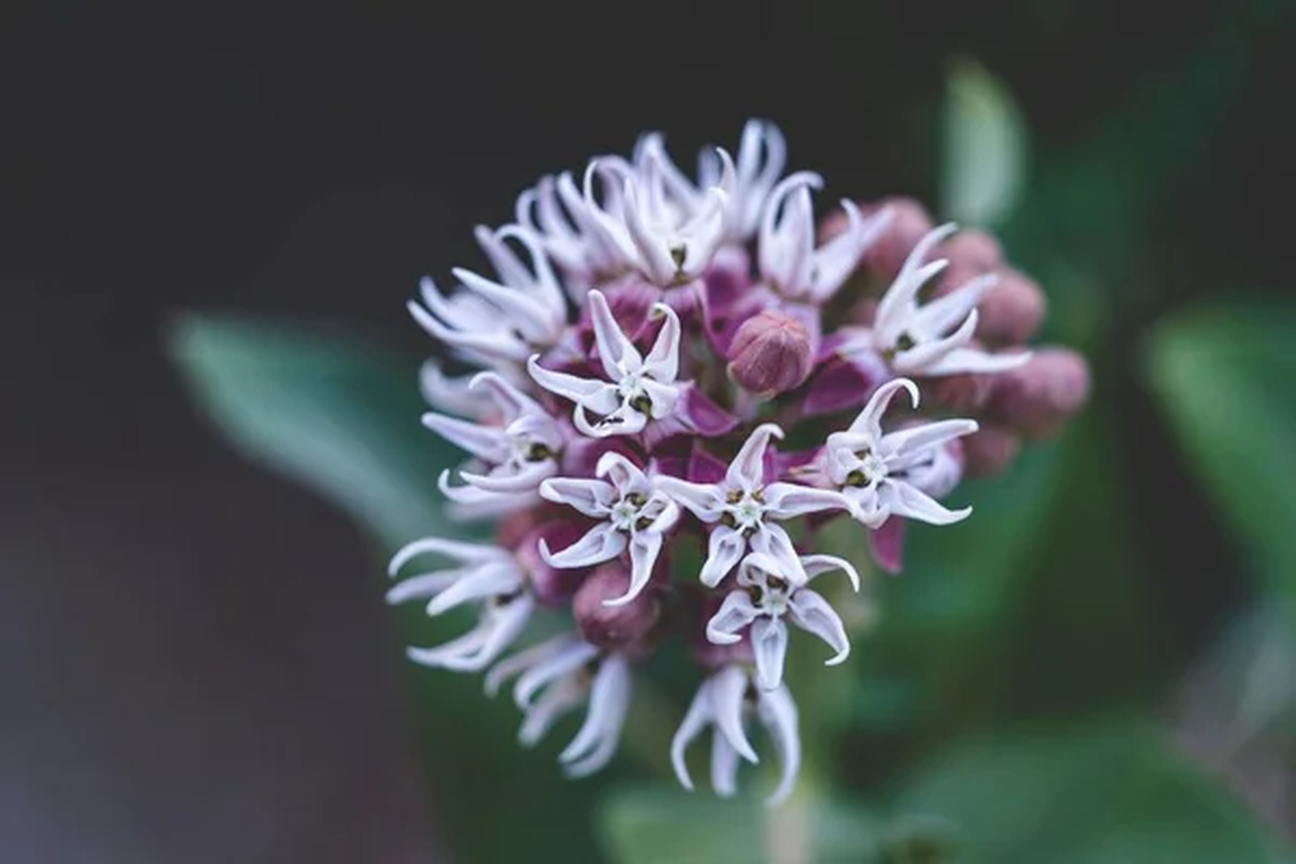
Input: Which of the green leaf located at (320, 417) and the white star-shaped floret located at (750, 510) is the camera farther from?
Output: The green leaf
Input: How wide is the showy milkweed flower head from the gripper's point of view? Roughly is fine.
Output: Around 7 centimeters
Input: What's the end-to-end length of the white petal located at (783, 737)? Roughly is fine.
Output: Around 1 centimeter
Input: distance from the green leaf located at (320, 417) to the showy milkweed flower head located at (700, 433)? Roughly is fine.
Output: Around 10 centimeters
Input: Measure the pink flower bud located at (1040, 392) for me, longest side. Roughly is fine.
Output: Around 1 centimeter
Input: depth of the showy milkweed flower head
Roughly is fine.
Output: Around 25 centimeters
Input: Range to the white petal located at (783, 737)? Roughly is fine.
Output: Around 26 centimeters
